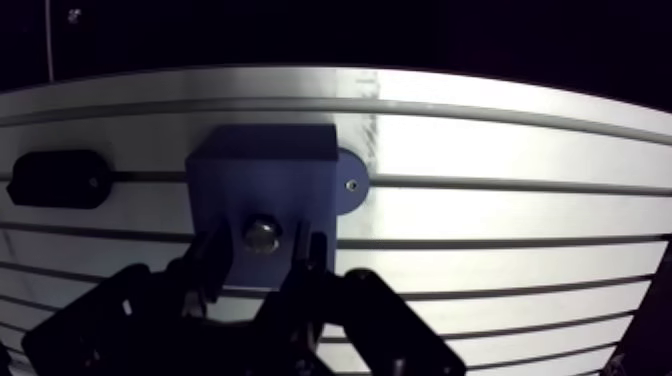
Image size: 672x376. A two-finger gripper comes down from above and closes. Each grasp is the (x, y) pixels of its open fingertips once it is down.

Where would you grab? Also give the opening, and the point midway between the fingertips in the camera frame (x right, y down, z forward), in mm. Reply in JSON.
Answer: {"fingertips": [[51, 138], [67, 215]], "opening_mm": 66, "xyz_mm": [-216, -16, 246]}

